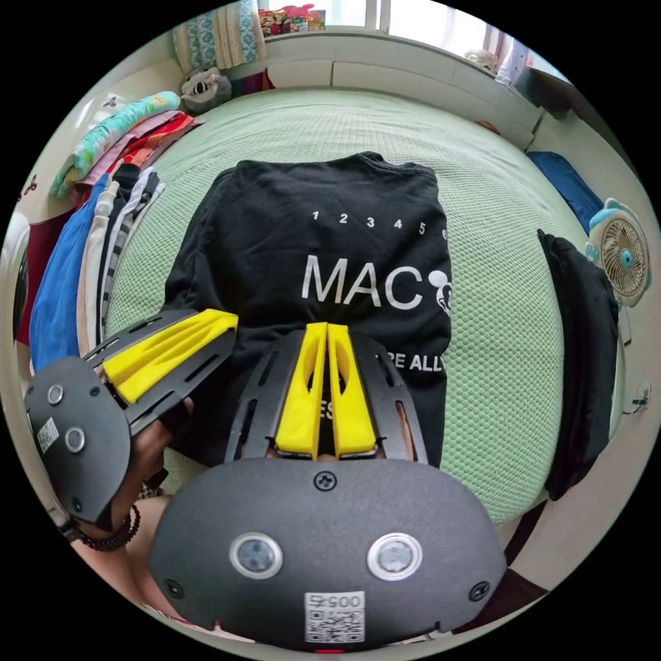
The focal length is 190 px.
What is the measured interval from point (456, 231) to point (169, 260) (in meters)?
0.325

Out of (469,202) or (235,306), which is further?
(469,202)

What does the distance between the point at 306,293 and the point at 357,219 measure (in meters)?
0.085

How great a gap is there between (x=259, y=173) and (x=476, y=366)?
30.5 centimetres

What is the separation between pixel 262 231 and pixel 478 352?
22.3 centimetres

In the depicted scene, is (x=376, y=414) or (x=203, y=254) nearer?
(x=376, y=414)

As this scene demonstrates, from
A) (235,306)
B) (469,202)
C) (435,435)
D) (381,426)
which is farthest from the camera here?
(469,202)

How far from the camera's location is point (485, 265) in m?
0.163

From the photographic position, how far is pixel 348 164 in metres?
0.181

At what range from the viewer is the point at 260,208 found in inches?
6.35

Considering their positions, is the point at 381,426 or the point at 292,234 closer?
the point at 381,426

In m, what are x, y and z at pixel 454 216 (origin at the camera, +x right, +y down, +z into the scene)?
(0.147, -0.142, 0.179)

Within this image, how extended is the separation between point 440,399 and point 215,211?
27.6 cm

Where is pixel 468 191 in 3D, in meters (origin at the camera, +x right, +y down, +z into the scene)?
(0.205, -0.215, 0.199)

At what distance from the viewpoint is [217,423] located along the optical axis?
0.417 ft

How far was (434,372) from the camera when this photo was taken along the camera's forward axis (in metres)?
0.136

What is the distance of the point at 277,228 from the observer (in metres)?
0.156

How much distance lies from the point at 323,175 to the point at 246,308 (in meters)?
0.176

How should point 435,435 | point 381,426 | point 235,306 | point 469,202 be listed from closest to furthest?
point 381,426, point 435,435, point 235,306, point 469,202

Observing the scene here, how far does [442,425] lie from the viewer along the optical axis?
0.128m

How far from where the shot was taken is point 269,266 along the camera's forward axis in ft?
0.486

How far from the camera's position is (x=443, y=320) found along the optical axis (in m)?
0.145

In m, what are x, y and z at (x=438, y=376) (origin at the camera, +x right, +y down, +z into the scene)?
(0.083, 0.033, 0.137)
